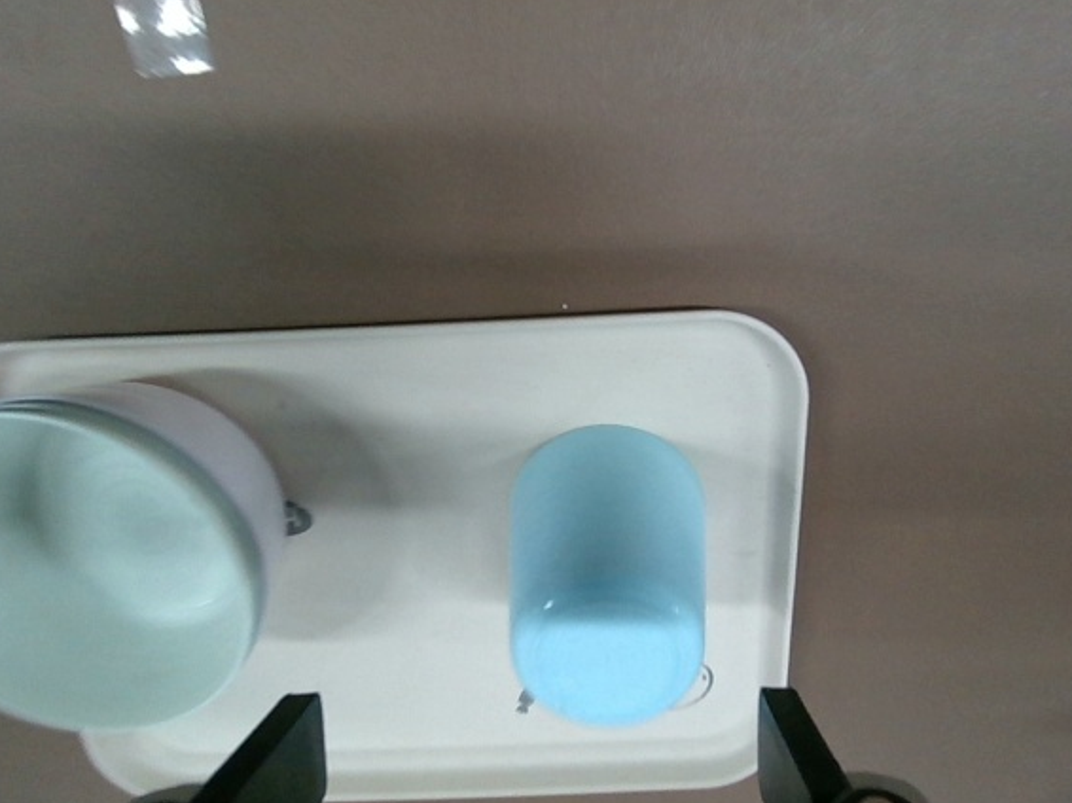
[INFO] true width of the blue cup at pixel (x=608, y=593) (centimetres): 6.0
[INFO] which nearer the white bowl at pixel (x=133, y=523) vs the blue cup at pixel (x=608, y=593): blue cup
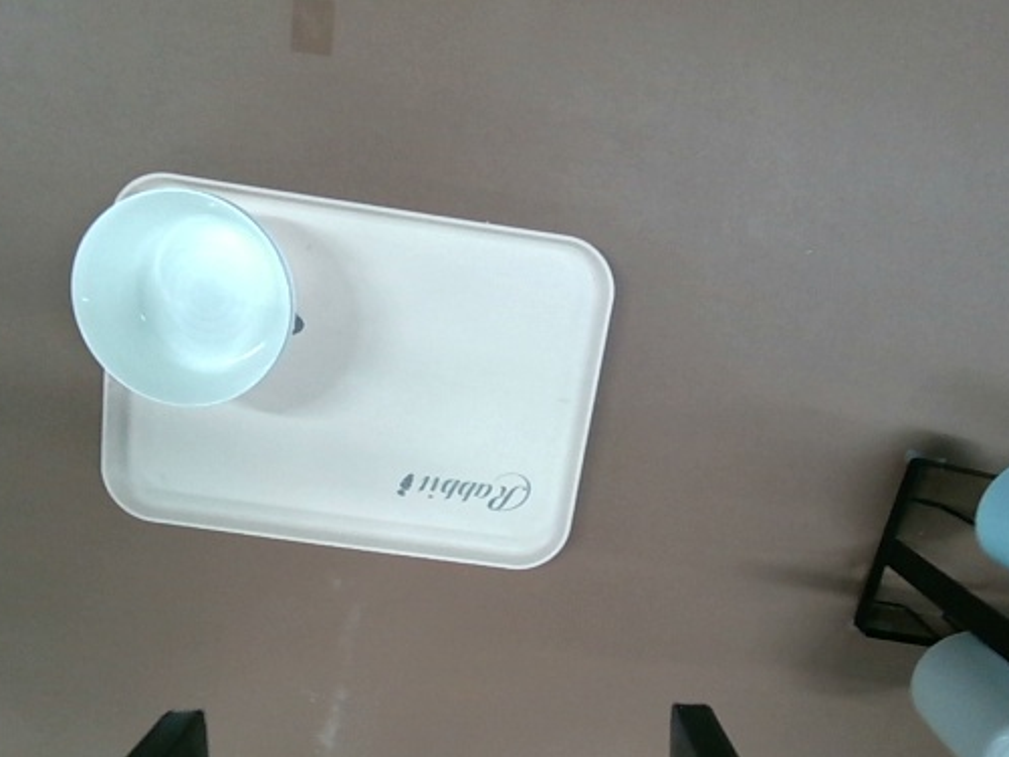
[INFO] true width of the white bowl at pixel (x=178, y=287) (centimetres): 11.8
